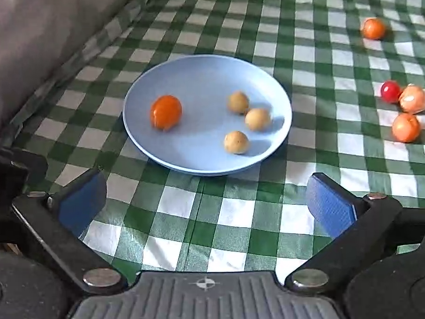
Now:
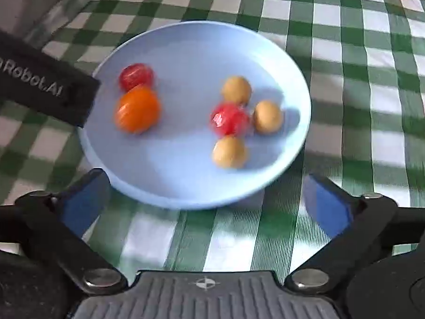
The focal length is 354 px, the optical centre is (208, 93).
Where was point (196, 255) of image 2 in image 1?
[212, 212]
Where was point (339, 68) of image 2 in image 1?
[313, 91]
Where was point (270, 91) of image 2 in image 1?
[262, 104]
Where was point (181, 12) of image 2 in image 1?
[192, 50]
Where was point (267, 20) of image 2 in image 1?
[258, 57]
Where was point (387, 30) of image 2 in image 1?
[350, 64]
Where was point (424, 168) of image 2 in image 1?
[379, 157]
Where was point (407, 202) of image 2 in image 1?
[366, 178]
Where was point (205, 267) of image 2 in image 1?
[219, 220]
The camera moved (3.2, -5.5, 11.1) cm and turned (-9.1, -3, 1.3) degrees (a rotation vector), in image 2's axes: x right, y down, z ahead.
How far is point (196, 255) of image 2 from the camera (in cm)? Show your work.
In image 1: (212, 212)
Lens distortion: too large to triangulate
Estimated depth ≈ 23.7 cm
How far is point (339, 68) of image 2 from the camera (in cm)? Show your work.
In image 1: (313, 91)
Lens distortion: too large to triangulate
Estimated depth ≈ 34.6 cm
